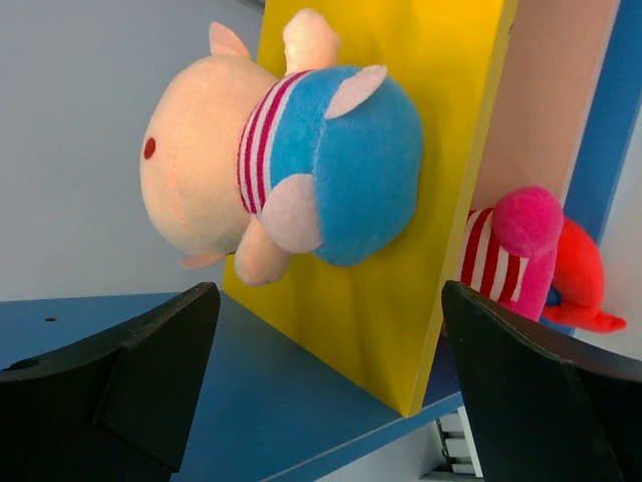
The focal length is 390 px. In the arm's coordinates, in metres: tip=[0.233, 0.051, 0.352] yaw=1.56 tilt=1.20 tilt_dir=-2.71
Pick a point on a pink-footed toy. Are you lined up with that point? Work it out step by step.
Pink-footed toy: at (507, 260)
Spot straight below the gripper: (425, 292)
Gap right in the picture ~ 0.010 m
Gap up in the picture ~ 0.018 m
Picture right, in the arm's axes = (cos(yaw), sin(yaw)) = (cos(1.56), sin(1.56)) = (0.011, 1.000)
Picture up, in the arm's axes = (-sin(yaw), cos(yaw)) = (-1.000, 0.011)
Move = gap right * picture right + gap up * picture up = 0.010 * (0.011, 1.000) + 0.018 * (-1.000, 0.011) = (-0.018, 0.010) m
Goal = tip + move = (0.233, 0.051) + (-0.018, 0.010) = (0.215, 0.061) m
Length of the move = sqrt((-0.018)**2 + 0.010**2) = 0.021 m
Lined up (within 0.02 m)? 0.021 >= 0.02, so no
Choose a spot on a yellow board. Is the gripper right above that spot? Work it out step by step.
Yellow board: at (368, 318)
Spot straight below the gripper: (425, 292)
Gap right in the picture ~ -0.037 m
Gap up in the picture ~ -0.014 m
Picture right, in the arm's axes = (cos(yaw), sin(yaw)) = (cos(1.56), sin(1.56)) = (0.011, 1.000)
Picture up, in the arm's axes = (-sin(yaw), cos(yaw)) = (-1.000, 0.011)
Move = gap right * picture right + gap up * picture up = -0.037 * (0.011, 1.000) + (-0.014) * (-1.000, 0.011) = (0.014, -0.037) m
Goal = tip + move = (0.233, 0.051) + (0.014, -0.037) = (0.247, 0.014) m
Length of the move = sqrt(0.014**2 + (-0.037)**2) = 0.040 m
Lined up (within 0.02 m)? 0.040 >= 0.02, so no
